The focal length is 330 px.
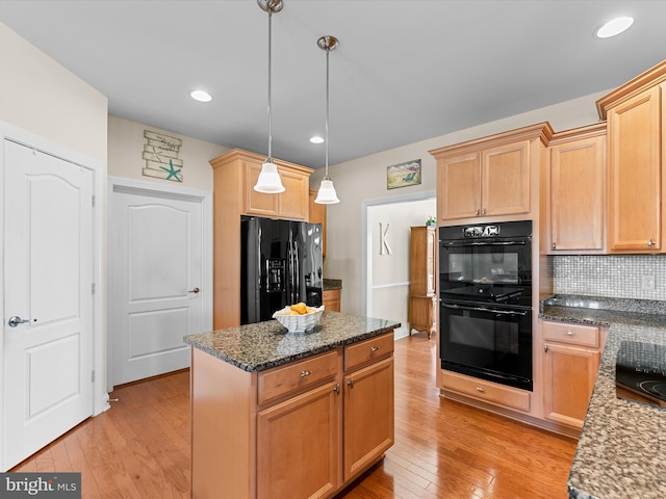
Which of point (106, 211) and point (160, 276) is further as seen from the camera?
point (160, 276)

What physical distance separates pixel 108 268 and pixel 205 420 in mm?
2293

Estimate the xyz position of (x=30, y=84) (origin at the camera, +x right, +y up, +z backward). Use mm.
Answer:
(-1979, 1080, -2172)

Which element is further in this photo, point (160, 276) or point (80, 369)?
point (160, 276)

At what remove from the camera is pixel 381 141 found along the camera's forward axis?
3920mm

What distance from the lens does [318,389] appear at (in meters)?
1.64

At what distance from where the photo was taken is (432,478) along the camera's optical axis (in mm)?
1976

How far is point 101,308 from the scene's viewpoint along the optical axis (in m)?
2.79

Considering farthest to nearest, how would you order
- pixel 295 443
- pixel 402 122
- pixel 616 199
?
1. pixel 402 122
2. pixel 616 199
3. pixel 295 443

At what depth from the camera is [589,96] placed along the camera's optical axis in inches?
108

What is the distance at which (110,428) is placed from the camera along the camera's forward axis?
99.3 inches

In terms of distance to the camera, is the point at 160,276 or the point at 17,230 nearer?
the point at 17,230

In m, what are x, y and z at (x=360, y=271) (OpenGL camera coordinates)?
(0.38, -0.31, -4.56)

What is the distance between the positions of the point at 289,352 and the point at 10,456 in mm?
2005

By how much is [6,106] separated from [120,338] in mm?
2183

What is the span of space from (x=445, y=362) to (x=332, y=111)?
100 inches

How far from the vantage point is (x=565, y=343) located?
2.40 m

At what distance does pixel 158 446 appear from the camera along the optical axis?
230 cm

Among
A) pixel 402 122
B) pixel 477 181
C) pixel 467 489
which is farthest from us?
pixel 402 122

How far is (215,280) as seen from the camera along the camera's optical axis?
3.79 metres

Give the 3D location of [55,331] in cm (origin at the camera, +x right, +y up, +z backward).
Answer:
(-199, -59, -238)

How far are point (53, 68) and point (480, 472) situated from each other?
3.89 meters

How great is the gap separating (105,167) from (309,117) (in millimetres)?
1863
